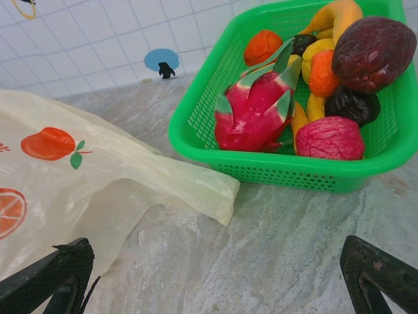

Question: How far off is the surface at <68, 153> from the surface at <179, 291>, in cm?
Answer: 21.1

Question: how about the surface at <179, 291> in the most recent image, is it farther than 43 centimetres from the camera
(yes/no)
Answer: no

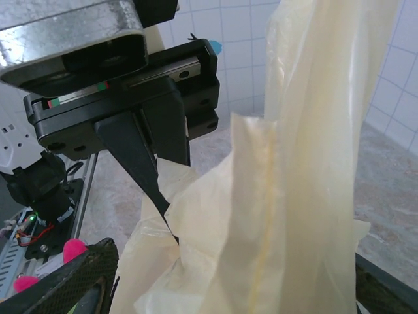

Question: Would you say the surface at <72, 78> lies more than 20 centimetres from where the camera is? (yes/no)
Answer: no

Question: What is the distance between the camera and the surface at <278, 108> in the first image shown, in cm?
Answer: 30.1

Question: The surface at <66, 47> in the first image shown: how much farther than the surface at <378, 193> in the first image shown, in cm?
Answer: 33.0

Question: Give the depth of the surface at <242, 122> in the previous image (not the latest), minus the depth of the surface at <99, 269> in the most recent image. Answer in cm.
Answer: 22.1

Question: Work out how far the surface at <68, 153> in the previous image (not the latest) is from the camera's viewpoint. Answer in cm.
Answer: 31.3

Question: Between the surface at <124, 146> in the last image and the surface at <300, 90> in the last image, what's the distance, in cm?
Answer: 8.3

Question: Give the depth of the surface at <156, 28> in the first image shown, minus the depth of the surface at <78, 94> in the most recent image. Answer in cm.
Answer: 43.1

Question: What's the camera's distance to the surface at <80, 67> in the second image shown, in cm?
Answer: 8.5

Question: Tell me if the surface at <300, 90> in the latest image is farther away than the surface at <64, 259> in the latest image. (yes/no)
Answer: no

